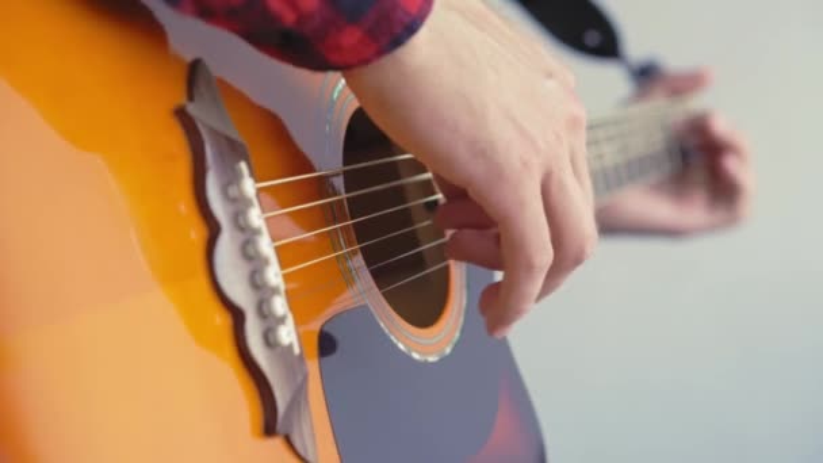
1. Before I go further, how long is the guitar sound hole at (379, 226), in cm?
Roughly 10.0 centimeters.
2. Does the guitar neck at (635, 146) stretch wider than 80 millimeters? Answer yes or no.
No.
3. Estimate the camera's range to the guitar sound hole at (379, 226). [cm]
Roughly 47.7 centimeters.
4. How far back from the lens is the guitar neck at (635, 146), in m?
Roughly 0.673 meters.
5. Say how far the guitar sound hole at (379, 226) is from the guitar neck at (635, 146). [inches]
Roughly 9.9 inches.
